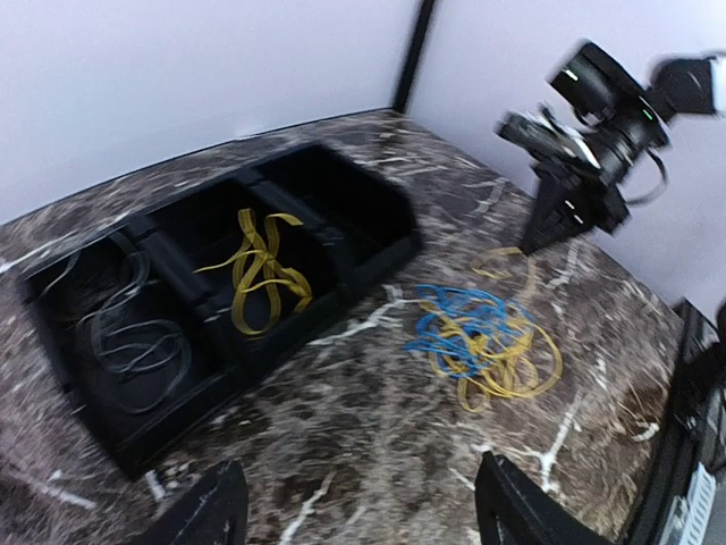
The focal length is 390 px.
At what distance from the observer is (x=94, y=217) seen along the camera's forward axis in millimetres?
400

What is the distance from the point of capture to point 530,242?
0.343 meters

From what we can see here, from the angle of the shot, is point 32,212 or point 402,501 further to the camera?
point 32,212

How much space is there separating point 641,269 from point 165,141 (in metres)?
0.843

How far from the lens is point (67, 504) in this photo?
0.197m

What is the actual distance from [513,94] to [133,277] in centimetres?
69.8

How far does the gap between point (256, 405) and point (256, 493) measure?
72 millimetres

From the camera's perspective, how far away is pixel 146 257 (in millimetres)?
281

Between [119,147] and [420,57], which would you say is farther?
[420,57]

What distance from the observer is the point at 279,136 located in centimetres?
60.3

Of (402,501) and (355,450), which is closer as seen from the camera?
(402,501)

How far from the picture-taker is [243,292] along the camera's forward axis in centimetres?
36.5

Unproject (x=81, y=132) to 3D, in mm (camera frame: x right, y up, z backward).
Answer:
(-361, 188, -406)

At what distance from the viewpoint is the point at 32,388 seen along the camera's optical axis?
0.813 feet

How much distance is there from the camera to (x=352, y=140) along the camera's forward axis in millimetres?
636

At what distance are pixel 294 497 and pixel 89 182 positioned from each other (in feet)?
1.616

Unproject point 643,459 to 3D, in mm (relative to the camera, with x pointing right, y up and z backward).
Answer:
(313, -200, -305)
